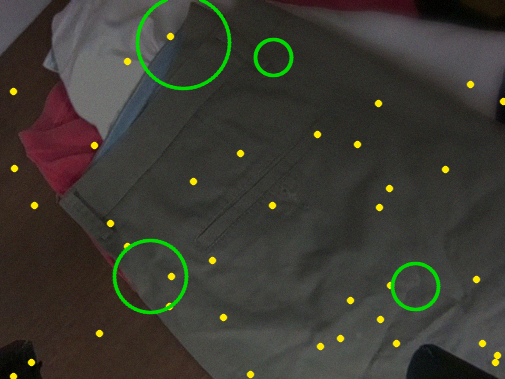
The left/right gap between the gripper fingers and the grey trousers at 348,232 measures 8cm right.
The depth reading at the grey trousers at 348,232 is 26cm.
